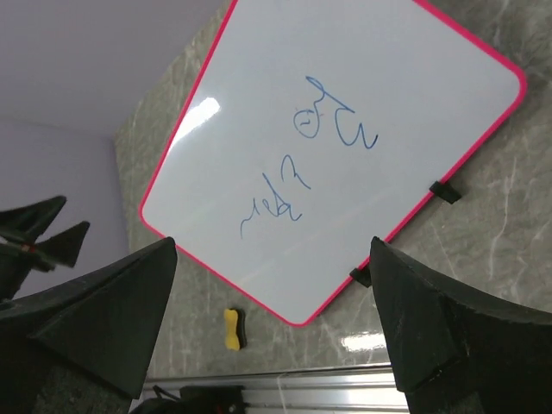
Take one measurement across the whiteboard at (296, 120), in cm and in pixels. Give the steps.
Real size ≈ 29.5 cm
Endpoints: (206, 59), (420, 206)
Size in the image = √((420 - 206)² + (206 - 59)²) = 260 px
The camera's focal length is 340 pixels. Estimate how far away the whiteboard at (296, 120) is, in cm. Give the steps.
Distance = focal length × real size / size in the image = 340 × 29.5 / 260 = 38.6 cm
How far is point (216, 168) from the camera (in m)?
0.43
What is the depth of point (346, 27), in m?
0.34
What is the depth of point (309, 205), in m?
0.42
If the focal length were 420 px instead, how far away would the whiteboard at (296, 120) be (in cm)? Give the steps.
Distance = focal length × real size / size in the image = 420 × 29.5 / 260 = 47.7 cm
